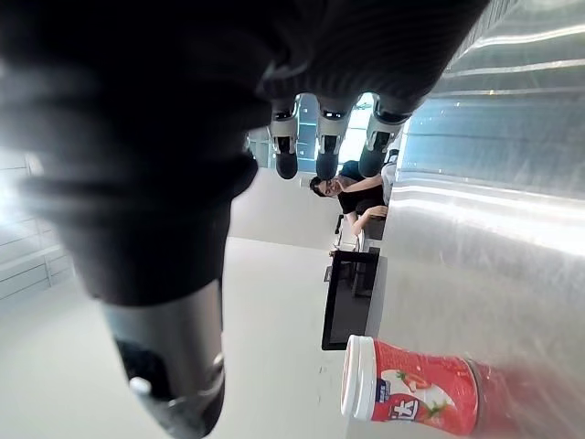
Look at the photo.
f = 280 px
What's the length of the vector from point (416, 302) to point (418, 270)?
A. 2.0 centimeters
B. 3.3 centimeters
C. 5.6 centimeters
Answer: C.
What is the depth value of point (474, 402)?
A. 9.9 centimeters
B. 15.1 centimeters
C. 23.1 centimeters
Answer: C.
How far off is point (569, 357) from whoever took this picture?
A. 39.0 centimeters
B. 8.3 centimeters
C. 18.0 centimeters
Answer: C.
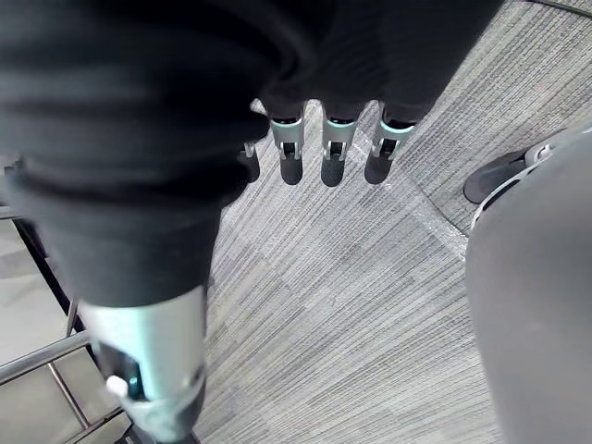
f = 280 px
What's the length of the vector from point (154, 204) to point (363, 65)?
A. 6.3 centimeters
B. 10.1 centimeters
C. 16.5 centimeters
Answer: A.
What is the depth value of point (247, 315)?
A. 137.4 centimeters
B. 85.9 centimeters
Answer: B.
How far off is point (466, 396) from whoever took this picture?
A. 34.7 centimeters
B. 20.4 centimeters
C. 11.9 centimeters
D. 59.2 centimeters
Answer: D.
